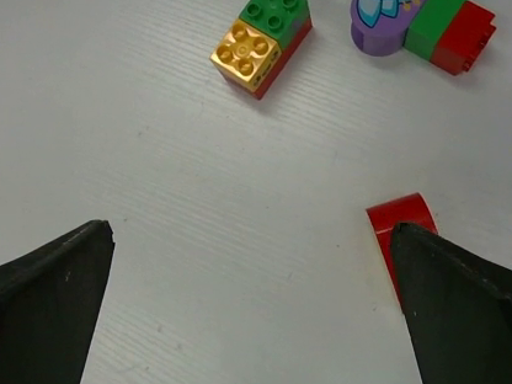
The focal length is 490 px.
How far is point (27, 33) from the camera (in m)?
0.378
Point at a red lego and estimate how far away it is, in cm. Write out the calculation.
Location: (469, 31)
Endpoints: (444, 69), (484, 9)
Span in the image = √((484 - 444)² + (69 - 9)²) = 72 px
Real span ≈ 4.0 cm
Depth = focal length × real span / span in the image = 490 × 4.0 / 72 = 27.2 cm
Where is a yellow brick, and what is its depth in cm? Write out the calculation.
Location: (245, 54)
Endpoints: (223, 40), (269, 70)
Span in the image = √((269 - 223)² + (70 - 40)²) = 55 px
Real span ≈ 3.4 cm
Depth = focal length × real span / span in the image = 490 × 3.4 / 55 = 30.3 cm
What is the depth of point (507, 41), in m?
0.302
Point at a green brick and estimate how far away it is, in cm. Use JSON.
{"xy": [275, 11], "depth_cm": 29.8}
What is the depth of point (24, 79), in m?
0.372
